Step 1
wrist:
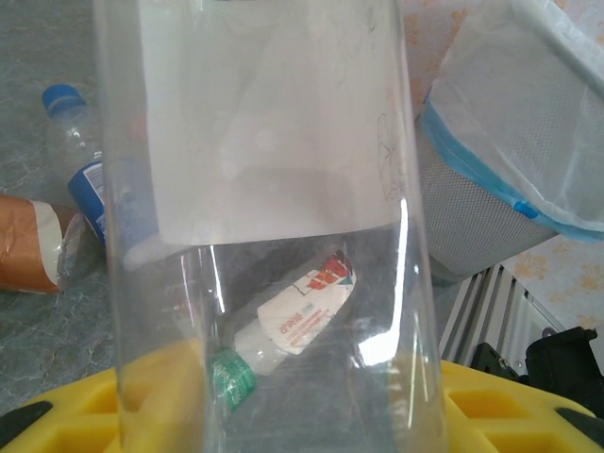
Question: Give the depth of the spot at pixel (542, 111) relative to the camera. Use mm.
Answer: 331 mm.

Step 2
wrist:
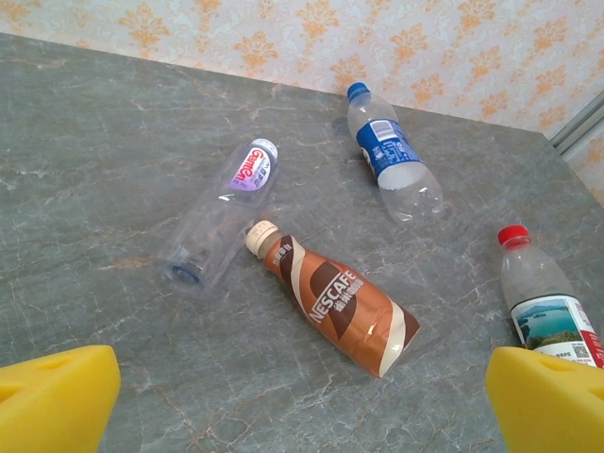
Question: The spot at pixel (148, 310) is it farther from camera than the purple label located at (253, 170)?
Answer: No.

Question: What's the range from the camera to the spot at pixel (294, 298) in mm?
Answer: 338 mm.

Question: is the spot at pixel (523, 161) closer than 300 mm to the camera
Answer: No.

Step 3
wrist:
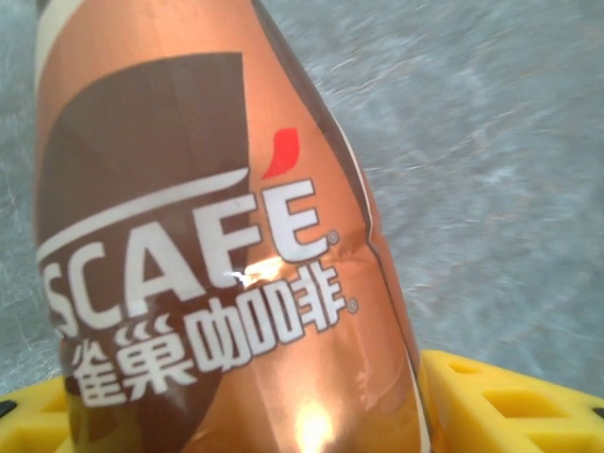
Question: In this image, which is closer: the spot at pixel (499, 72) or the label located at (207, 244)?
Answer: The label located at (207, 244).

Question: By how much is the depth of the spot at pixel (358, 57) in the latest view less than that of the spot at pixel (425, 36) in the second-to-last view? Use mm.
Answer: 306 mm.

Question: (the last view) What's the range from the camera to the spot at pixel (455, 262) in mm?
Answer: 217 mm.

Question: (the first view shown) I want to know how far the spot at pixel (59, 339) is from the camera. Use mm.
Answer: 249 mm.

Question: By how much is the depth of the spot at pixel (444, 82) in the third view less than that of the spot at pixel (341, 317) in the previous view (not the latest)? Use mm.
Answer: 42 mm.

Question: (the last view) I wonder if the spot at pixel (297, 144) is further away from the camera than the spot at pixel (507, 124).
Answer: No.

